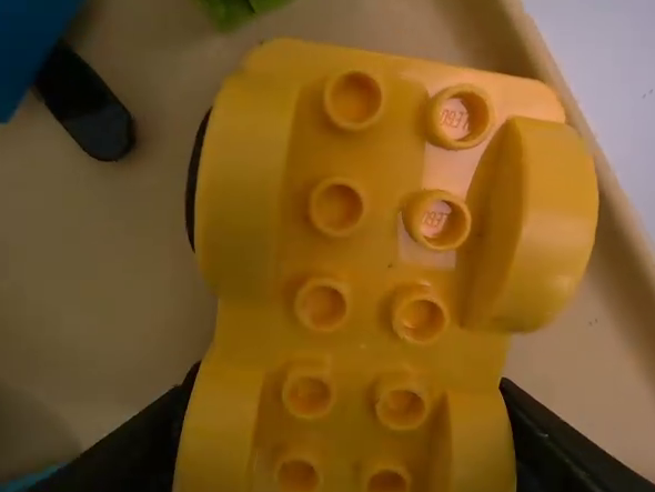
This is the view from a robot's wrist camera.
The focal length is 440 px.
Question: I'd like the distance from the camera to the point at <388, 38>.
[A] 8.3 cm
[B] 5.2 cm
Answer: A

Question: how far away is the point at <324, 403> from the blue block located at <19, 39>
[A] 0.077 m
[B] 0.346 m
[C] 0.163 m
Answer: A

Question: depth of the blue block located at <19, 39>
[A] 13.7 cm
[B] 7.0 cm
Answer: B

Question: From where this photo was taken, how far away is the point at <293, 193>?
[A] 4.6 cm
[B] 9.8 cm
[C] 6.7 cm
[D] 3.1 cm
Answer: C

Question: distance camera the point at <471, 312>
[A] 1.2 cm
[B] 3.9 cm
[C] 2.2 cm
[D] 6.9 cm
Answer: D

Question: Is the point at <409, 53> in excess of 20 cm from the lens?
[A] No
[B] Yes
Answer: A

